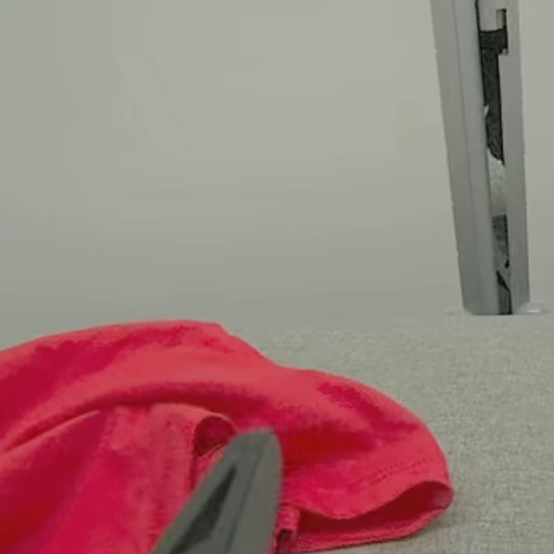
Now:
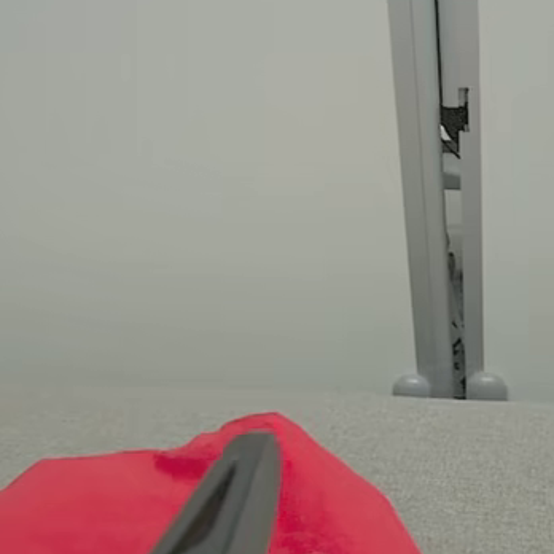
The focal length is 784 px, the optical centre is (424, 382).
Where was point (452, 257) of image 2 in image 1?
[495, 206]
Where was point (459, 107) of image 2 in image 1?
[498, 30]
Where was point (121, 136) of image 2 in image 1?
[158, 90]
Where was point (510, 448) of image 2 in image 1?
out of view
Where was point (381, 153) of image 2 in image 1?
[419, 92]
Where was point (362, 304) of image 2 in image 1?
[404, 249]
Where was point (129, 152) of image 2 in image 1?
[167, 105]
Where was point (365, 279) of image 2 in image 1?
[407, 222]
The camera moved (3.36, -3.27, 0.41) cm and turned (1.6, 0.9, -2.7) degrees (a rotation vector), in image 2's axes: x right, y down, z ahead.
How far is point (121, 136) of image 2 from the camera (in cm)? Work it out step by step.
Same point in image 1: (158, 90)
Lens distortion: small
Corrected for the turn = (158, 90) rotated by (-1.6, -0.9, 2.7) degrees = (160, 101)
Parallax in x = 160 − 121 = 39 px
Pixels from centre = 160 − 424 = -264 px
Depth = (focal length × move right − pixels from centre × move ahead) / parallax = (784 × 3.36 − (-264) × 0.41) / 39 = (2634.24 − (-108.24)) / 39 = 2742.48 / 39 = 70.3 cm
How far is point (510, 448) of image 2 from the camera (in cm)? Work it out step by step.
Same point in image 1: out of view, so can't triangulate
Depth ≈ 40.3 cm
